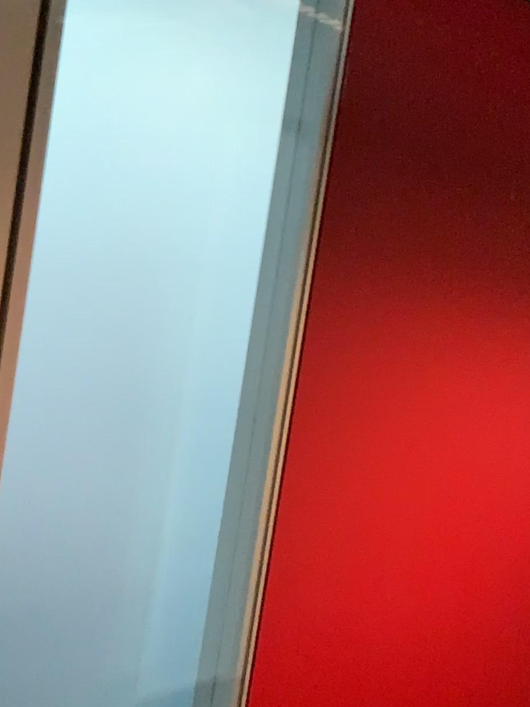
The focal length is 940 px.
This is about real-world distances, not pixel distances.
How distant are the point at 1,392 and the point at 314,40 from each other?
27.2 inches

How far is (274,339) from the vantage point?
138 cm

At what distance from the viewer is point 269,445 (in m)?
1.39

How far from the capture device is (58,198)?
117 cm

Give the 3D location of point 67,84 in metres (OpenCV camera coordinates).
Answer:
(-0.24, -0.33, 1.15)

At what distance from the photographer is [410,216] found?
5.00ft

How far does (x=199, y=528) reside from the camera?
1.44 m

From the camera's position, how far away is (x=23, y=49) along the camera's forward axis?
39.5 inches

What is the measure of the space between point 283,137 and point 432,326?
44 centimetres

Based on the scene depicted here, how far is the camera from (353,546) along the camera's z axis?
1.56 metres

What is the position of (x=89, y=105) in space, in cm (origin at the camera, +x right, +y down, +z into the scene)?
(-22, -31, 118)

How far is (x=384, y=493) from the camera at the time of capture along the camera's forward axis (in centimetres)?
159

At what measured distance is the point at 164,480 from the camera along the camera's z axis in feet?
4.53

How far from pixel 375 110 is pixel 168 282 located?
1.38 feet

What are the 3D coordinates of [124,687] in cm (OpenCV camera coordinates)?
(-20, 48, 139)

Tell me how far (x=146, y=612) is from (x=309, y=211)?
632mm

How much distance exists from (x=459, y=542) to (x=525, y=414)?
1.00 ft
